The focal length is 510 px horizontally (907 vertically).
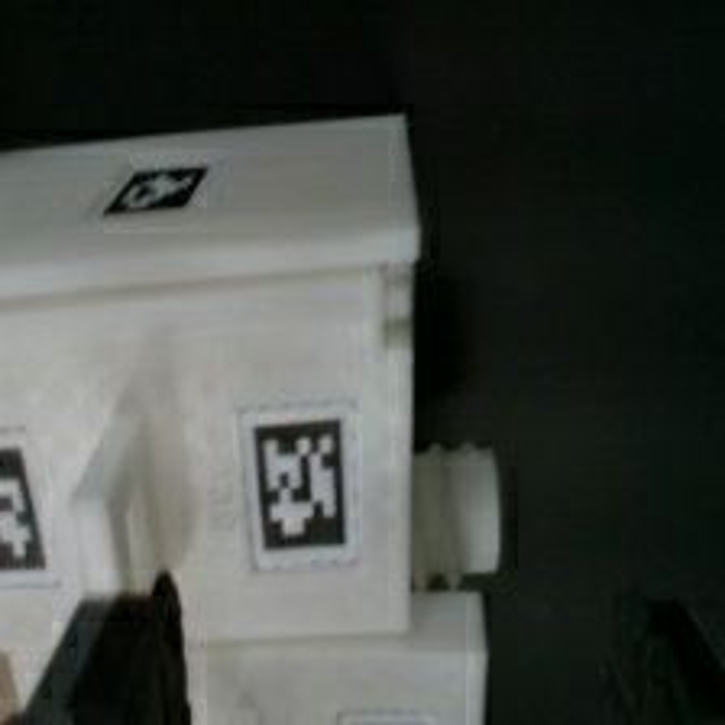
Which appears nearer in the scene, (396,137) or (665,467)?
(396,137)

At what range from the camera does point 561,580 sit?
196 mm

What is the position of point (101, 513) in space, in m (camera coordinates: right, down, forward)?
(-0.049, 0.016, 0.095)

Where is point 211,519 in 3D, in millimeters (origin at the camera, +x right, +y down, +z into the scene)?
(-35, 21, 116)

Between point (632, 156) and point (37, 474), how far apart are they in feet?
0.542

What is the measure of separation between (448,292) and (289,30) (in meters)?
0.066

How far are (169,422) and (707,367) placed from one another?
0.169 metres

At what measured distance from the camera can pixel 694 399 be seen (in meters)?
0.176

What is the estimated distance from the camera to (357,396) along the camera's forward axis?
0.357 feet

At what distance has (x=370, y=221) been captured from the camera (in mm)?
101

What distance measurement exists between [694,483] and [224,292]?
171 millimetres

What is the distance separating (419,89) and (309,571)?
0.272 feet

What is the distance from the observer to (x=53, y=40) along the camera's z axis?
0.145 meters

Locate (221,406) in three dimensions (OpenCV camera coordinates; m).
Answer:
(-0.031, 0.006, 0.109)

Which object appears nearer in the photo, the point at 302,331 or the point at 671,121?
the point at 302,331

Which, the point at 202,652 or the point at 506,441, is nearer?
the point at 202,652

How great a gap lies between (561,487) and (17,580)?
0.543 feet

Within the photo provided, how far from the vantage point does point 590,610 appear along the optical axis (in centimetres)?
19.9

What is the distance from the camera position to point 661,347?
0.559ft

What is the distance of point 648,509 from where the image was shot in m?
0.187

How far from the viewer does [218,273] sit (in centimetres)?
10.1

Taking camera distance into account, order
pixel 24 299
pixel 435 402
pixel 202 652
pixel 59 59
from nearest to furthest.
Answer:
1. pixel 24 299
2. pixel 202 652
3. pixel 59 59
4. pixel 435 402

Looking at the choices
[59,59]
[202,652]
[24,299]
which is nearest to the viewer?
[24,299]
